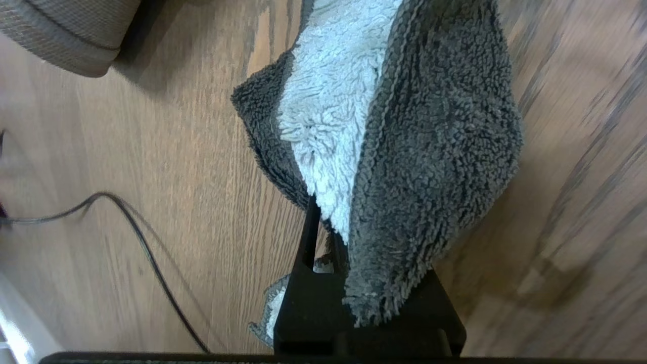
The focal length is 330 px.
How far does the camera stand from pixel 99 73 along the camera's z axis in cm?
25.3

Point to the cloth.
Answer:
[404,126]

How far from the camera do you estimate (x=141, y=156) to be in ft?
1.071

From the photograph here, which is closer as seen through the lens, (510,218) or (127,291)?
(510,218)

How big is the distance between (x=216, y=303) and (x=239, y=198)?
14.7 centimetres

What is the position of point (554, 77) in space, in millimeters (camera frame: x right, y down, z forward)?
(92, -43, 130)

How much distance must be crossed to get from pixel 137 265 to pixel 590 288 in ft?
1.522

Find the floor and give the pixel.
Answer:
[177,152]

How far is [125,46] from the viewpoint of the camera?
0.911 feet

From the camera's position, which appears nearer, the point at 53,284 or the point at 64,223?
the point at 64,223

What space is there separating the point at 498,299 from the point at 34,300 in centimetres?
122.1

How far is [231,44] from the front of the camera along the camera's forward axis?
8.44 inches

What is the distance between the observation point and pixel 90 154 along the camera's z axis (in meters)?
0.396

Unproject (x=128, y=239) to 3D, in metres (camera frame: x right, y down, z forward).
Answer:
(-0.254, 0.071, 0.413)

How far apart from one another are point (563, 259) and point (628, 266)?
2.3 cm

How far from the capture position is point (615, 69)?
12.0 cm

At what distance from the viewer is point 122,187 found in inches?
14.77

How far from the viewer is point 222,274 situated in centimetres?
31.4

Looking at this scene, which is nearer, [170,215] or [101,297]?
[170,215]
